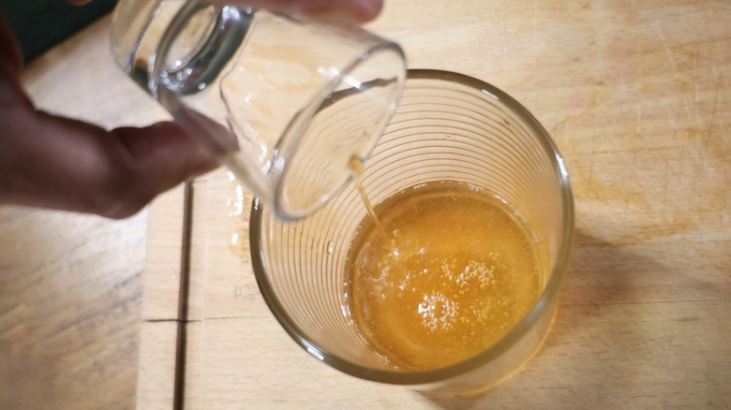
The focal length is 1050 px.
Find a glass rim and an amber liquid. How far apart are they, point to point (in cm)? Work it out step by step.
Glass rim: at (511, 333), depth ≈ 25.6 cm
Amber liquid: at (440, 275), depth ≈ 31.2 cm
Gap in the image plane ≈ 1.7 cm
Depth gap = 31.2 - 25.6 = 5.6 cm
Distance = √(gap in the image plane² + depth gap²) = √(1.7² + 5.6²) = 5.9 cm
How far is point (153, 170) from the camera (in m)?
0.287
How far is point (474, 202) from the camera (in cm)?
32.7
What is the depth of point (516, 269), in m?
0.311
